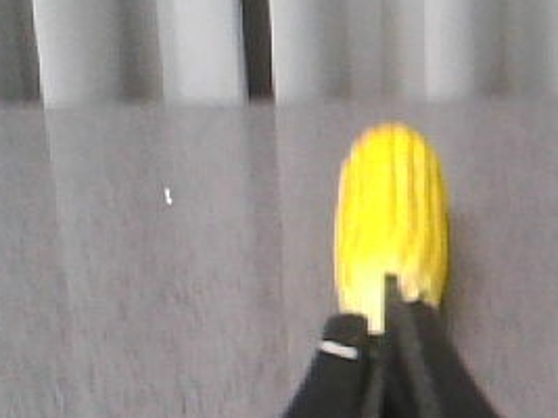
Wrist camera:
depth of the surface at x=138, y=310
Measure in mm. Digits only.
450

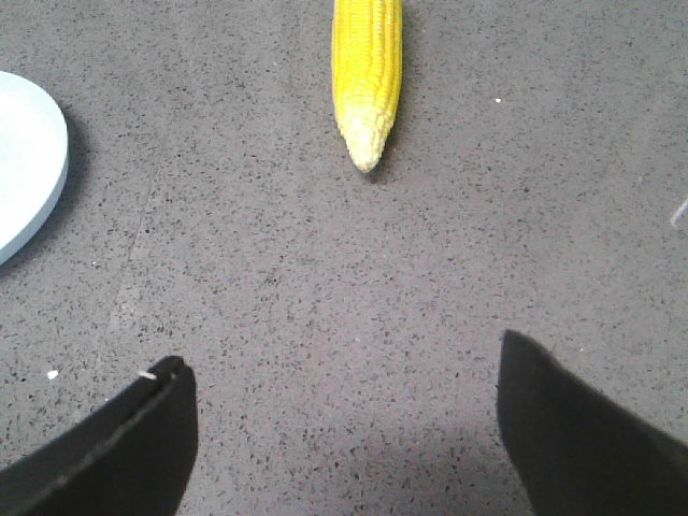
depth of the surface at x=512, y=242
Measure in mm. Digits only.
314

